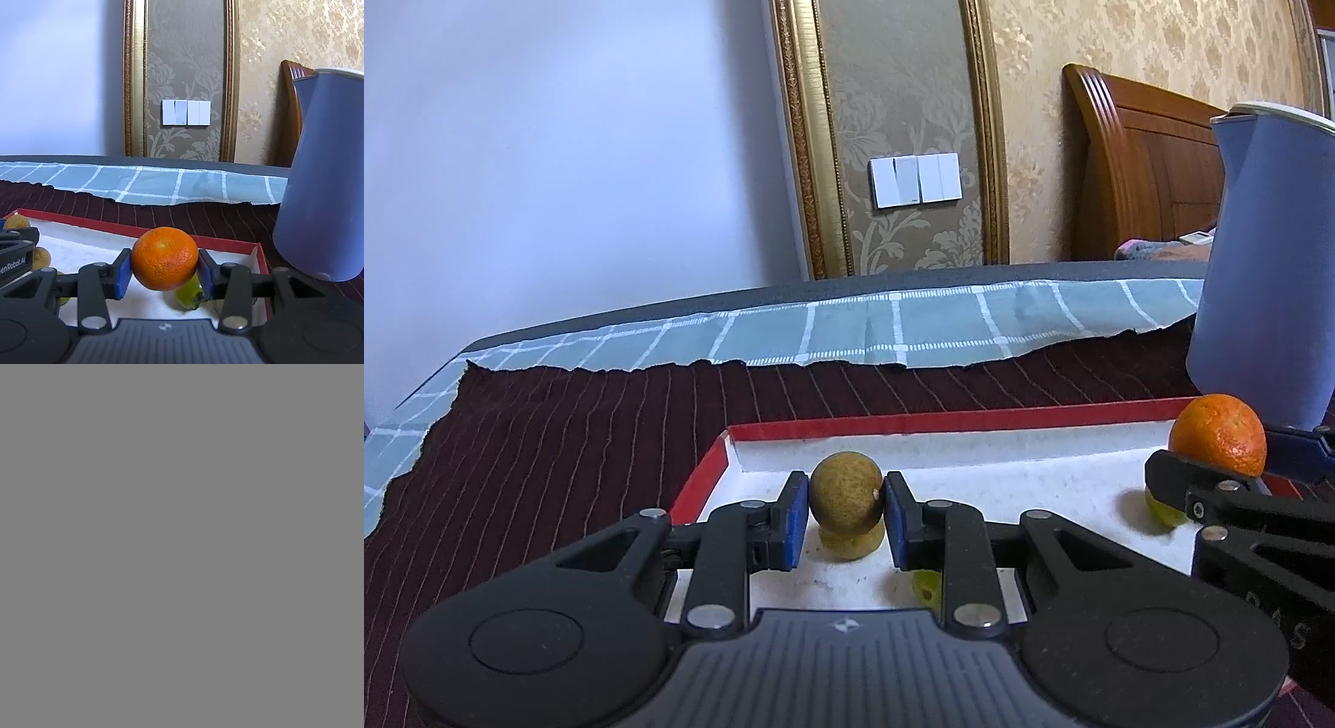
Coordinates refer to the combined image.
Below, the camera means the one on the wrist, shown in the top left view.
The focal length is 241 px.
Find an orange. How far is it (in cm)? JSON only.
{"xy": [164, 258], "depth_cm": 12.2}
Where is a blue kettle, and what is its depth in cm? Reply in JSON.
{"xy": [343, 183], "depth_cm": 19.3}
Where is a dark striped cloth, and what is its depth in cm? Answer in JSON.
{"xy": [204, 221], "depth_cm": 33.6}
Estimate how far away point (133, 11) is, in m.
0.61
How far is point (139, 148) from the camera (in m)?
0.82
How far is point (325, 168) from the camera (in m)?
0.21
